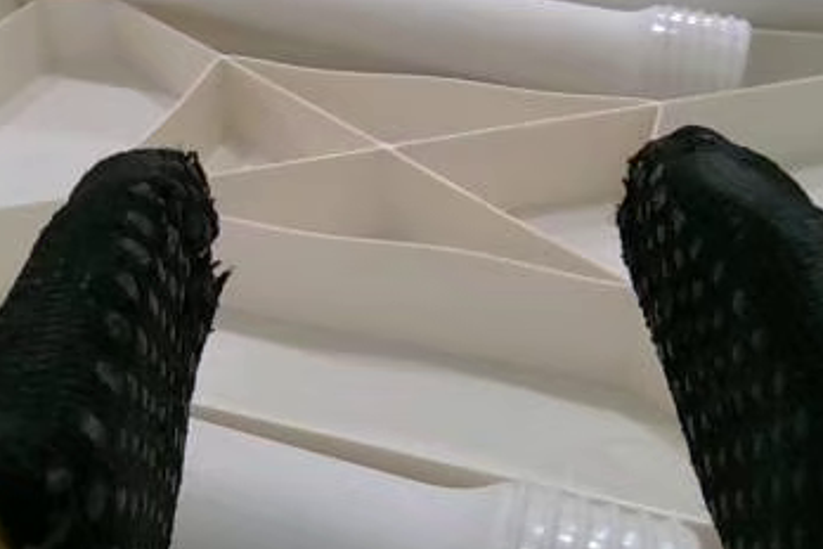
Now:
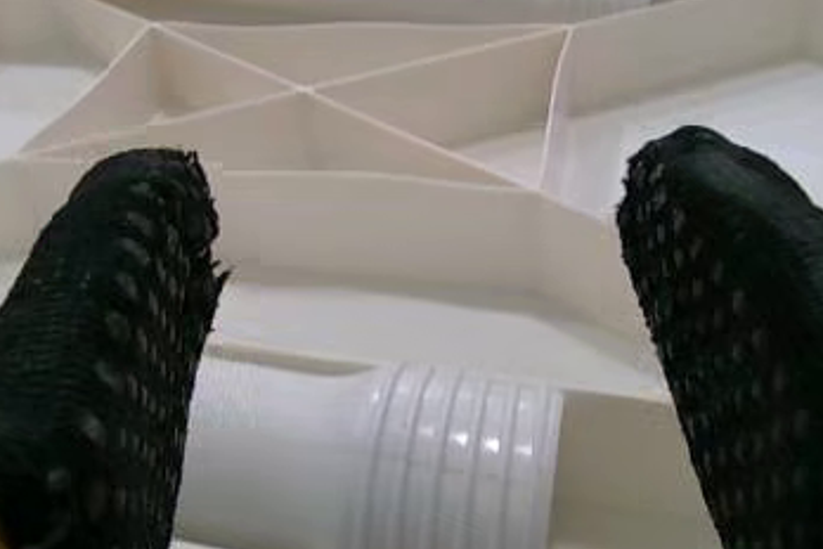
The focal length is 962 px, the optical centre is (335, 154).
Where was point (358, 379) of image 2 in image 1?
[480, 497]
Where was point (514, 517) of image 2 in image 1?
out of view
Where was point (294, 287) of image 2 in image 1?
[373, 359]
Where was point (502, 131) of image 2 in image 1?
[581, 204]
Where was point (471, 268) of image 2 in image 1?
[564, 360]
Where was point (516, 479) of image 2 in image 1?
out of view
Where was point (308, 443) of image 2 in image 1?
out of view
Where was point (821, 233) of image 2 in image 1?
on the gripper
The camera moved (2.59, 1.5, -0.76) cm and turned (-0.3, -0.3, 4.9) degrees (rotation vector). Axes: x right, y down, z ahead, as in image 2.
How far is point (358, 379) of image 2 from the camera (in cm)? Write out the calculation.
Same point in image 1: (480, 497)
Lens distortion: small
With the camera's turn undone = (480, 497) rotated by (0.3, 0.3, -4.9) degrees = (513, 478)
Shift in x = 513 - 358 = 155 px
Pixels from centre = 513 - 335 = 178 px
Depth = (focal length * move right - pixels from centre * move ahead) / shift = (962 * 2.59 - 178 * (-0.76)) / 155 = (2491.58 - (-135.28)) / 155 = 2626.86 / 155 = 16.9 cm
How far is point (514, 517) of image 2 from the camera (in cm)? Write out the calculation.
Same point in image 1: out of view, so can't triangulate
Depth ~ 14.2 cm
